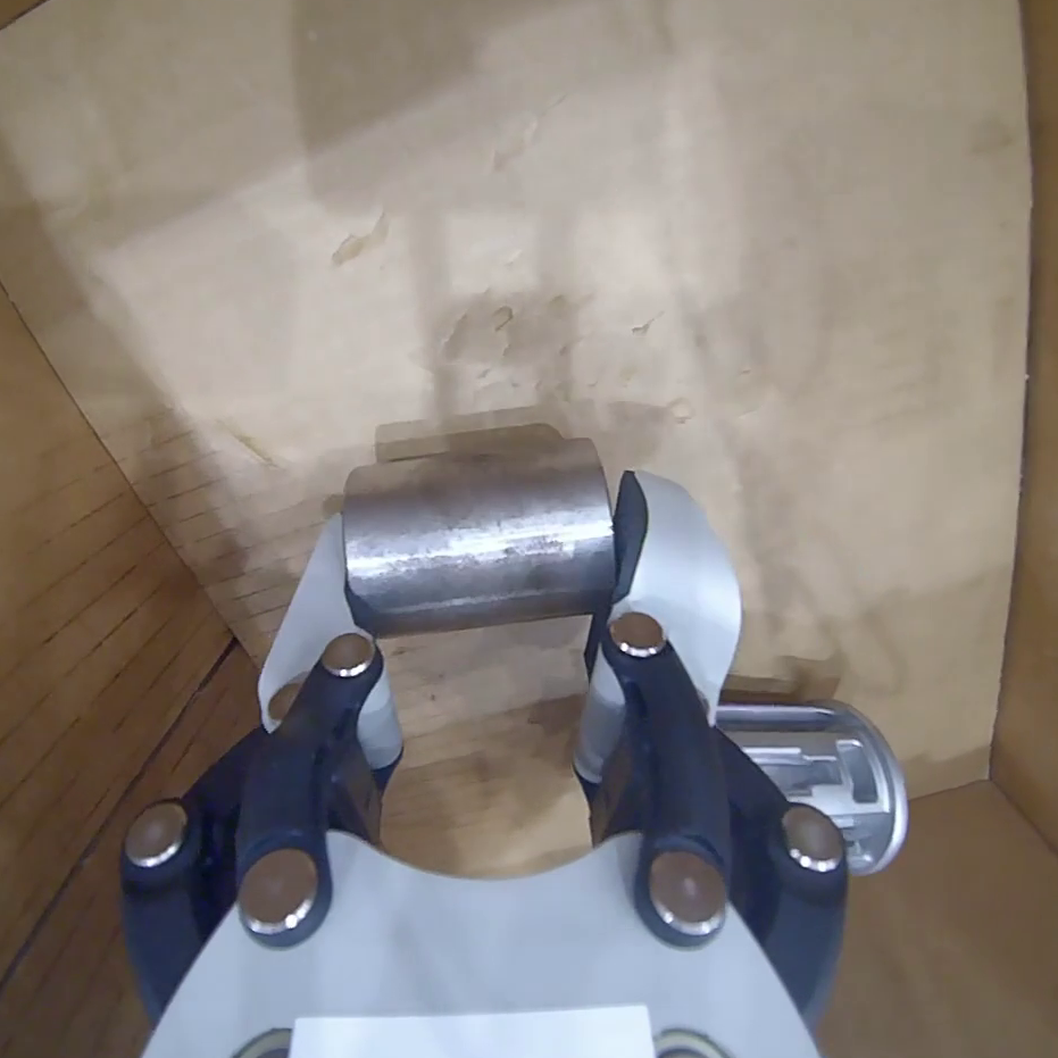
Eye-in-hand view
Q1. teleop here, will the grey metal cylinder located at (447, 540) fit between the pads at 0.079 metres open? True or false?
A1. True.

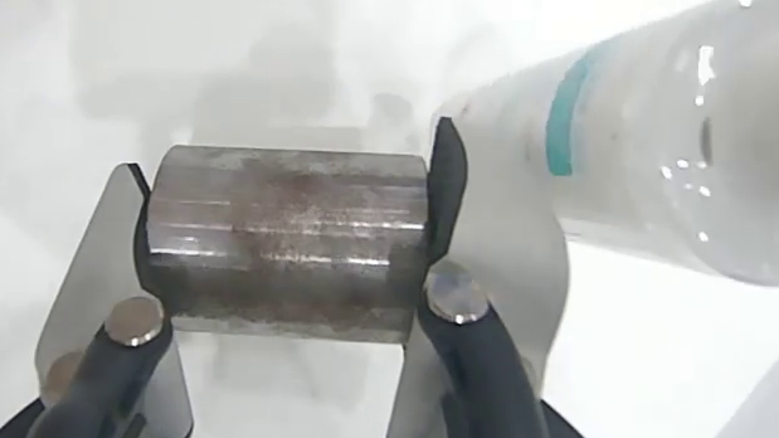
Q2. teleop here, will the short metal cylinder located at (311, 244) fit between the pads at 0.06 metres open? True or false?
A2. True.

